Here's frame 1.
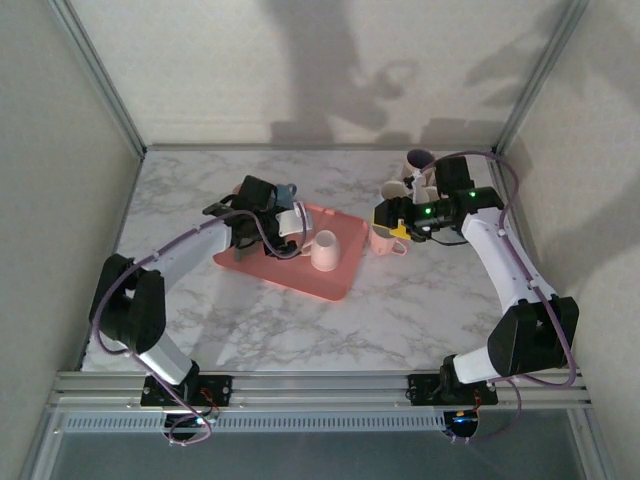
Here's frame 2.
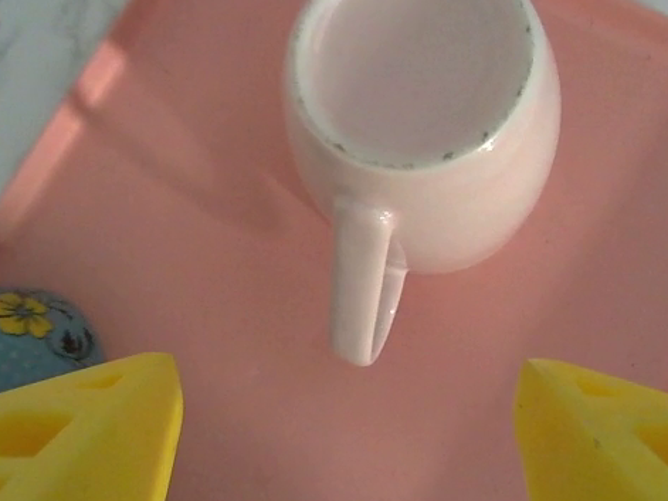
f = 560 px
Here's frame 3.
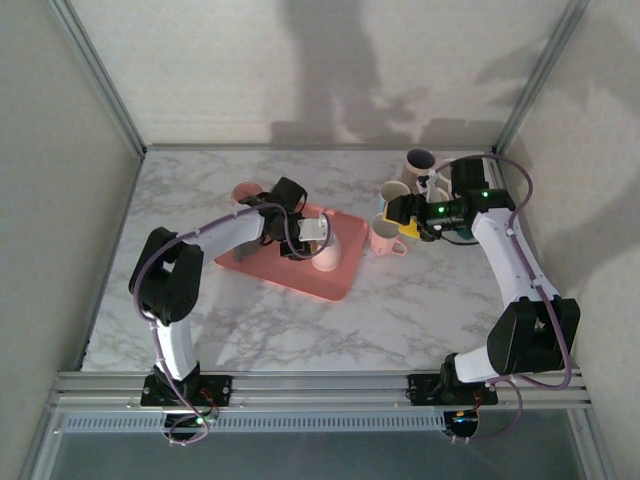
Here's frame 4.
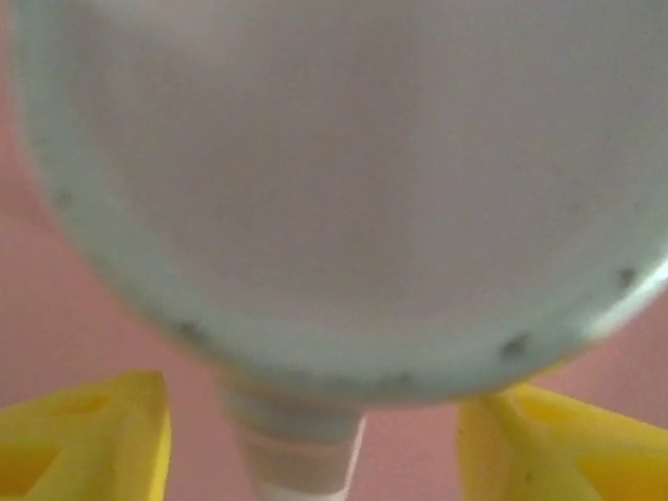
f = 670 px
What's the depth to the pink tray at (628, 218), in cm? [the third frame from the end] Depth: 19.6 cm.
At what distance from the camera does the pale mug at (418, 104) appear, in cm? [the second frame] It's roughly 11.2 cm from the lens.
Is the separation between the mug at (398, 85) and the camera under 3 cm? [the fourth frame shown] No.
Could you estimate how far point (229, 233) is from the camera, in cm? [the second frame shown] Approximately 22.7 cm.
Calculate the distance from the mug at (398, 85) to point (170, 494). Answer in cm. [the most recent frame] Estimated: 14.3 cm.
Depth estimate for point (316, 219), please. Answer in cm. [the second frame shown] 22.0 cm from the camera.
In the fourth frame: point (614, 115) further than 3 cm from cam Yes.
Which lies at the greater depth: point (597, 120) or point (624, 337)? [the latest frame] That's point (624, 337).
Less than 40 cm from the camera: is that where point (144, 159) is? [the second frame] Yes.
